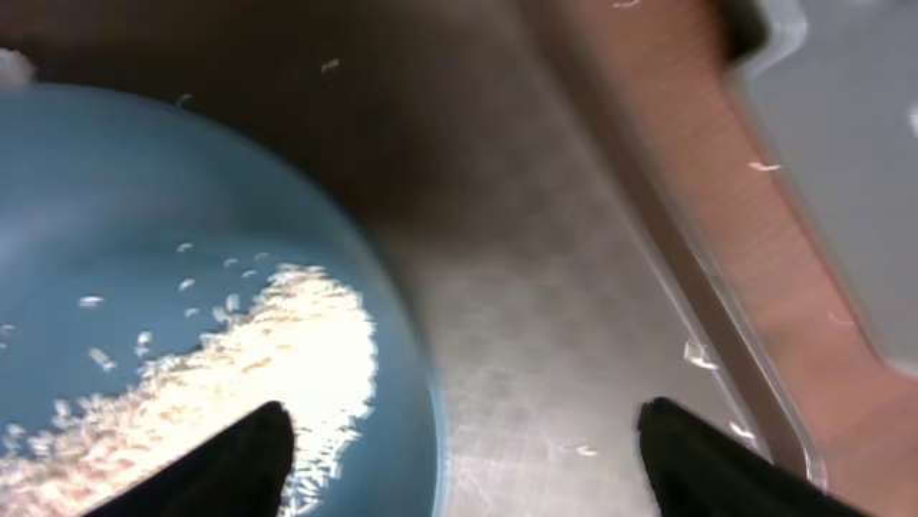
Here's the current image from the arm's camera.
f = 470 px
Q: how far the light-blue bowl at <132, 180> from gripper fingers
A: 15.1cm
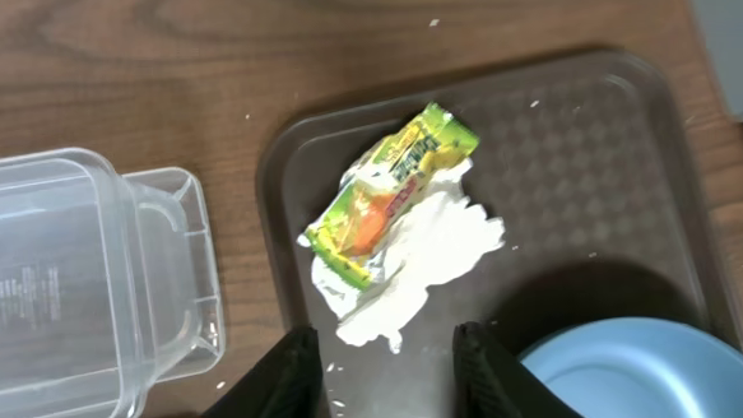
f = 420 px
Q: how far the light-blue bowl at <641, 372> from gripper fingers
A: 27.6cm
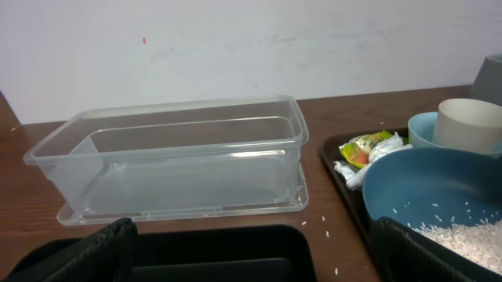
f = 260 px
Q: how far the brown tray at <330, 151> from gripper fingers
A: 34.1cm
